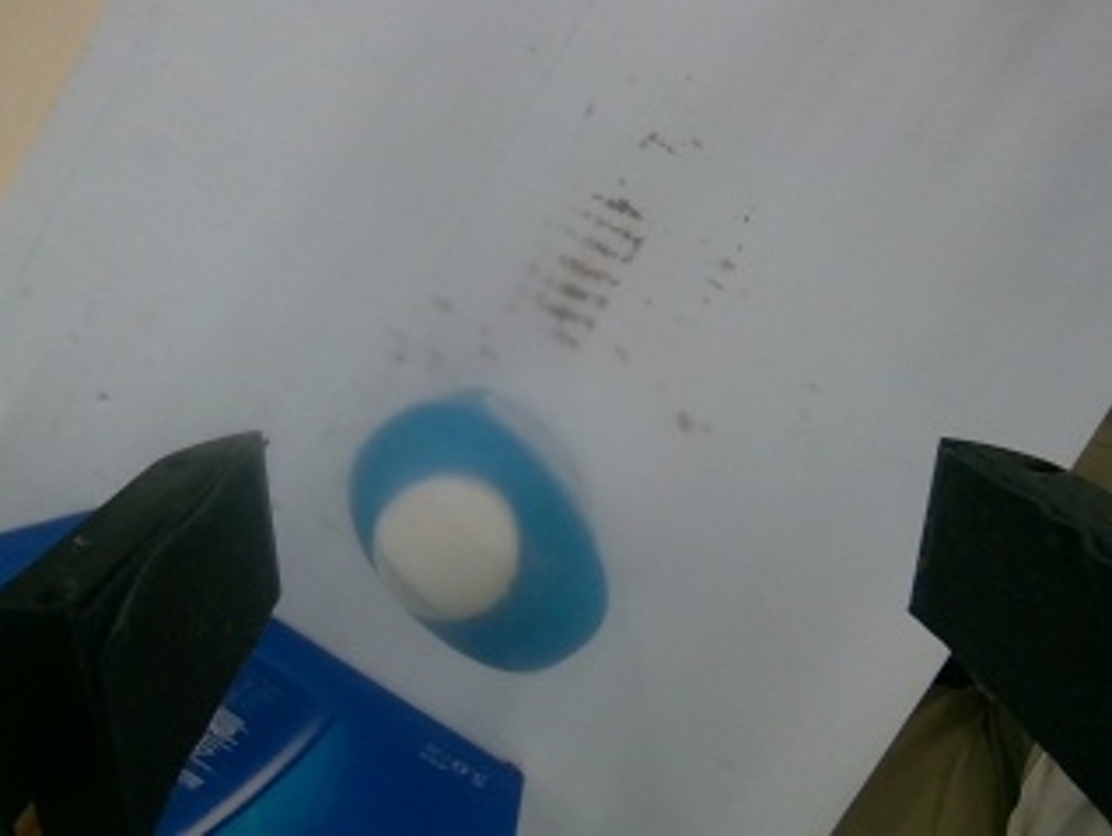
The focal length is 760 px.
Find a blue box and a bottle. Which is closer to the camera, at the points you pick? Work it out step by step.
Blue box: at (302, 746), depth ≈ 29.0 cm
Bottle: at (484, 557), depth ≈ 17.0 cm
Compare the depths: 17.0 < 29.0
Closer to the camera: bottle
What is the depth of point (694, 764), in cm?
36.3
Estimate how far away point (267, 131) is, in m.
0.362
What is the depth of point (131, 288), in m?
0.369
